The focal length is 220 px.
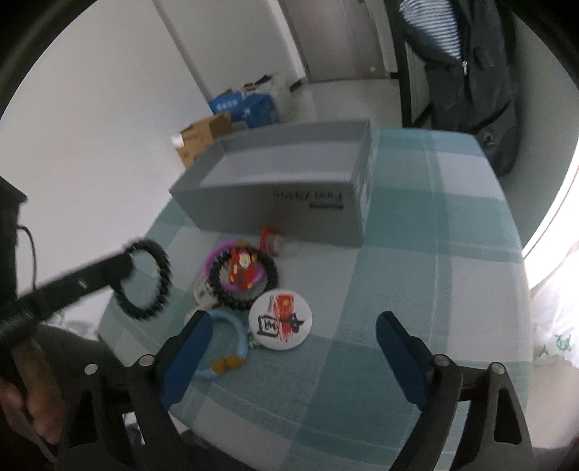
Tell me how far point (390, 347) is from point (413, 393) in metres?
0.026

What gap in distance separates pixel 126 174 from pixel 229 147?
2.861 ft

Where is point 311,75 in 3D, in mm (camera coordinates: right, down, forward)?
(162, -1882, 1845)

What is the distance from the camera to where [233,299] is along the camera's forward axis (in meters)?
0.150

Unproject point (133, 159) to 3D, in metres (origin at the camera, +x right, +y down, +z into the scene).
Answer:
(-0.740, -0.418, 0.755)

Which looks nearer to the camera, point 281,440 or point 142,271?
point 281,440

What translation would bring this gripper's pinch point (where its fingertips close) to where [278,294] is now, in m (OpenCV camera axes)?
(-0.013, -0.006, 0.022)

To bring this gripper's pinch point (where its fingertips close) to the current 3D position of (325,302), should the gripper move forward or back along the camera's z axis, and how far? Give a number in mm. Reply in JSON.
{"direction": "forward", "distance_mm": 19}

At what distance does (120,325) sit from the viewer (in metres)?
0.190

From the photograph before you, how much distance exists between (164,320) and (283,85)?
1557 mm

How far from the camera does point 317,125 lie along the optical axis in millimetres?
187

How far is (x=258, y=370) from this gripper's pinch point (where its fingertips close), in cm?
5.0

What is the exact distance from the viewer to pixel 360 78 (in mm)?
1701

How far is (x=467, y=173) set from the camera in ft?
0.566

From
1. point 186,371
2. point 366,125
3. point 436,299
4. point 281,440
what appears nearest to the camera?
point 186,371

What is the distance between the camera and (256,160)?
24.8 cm

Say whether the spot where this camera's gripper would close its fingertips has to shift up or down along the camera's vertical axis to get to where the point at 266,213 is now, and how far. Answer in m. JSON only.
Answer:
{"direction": "up", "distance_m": 0.065}

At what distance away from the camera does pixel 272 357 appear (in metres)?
0.136

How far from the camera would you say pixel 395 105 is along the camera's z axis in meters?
1.170

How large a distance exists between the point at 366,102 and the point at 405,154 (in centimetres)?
148.5

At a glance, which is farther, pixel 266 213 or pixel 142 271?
pixel 142 271

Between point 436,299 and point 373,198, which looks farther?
point 373,198

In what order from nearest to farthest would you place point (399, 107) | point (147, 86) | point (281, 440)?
point (281, 440), point (147, 86), point (399, 107)

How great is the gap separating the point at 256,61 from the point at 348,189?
1.912 m

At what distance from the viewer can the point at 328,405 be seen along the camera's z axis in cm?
10.7

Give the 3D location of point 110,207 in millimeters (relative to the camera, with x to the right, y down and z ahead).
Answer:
(-810, -192, 711)

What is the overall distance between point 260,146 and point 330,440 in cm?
27.1
